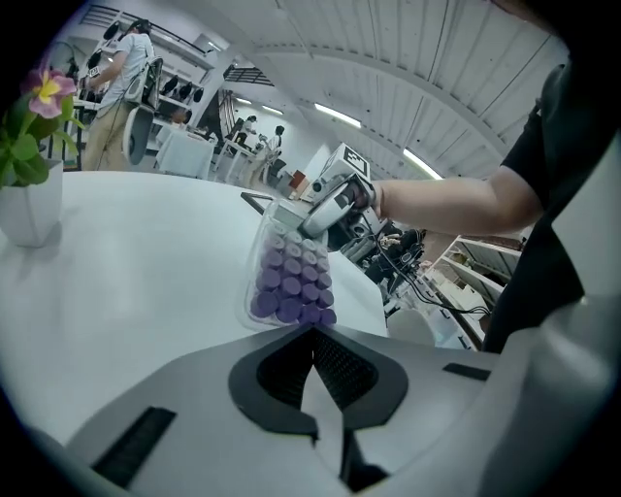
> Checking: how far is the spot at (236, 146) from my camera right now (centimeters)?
Estimated at 243.4 cm.
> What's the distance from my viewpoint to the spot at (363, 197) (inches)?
The camera is 8.6 in from the spot at (363, 197).
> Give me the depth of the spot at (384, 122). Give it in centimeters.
227.4 cm or so.
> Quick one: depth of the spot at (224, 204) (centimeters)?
Roughly 31.2 cm.
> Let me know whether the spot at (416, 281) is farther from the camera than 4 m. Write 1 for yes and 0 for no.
0
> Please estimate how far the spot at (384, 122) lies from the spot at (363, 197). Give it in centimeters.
About 359.6 cm apart.
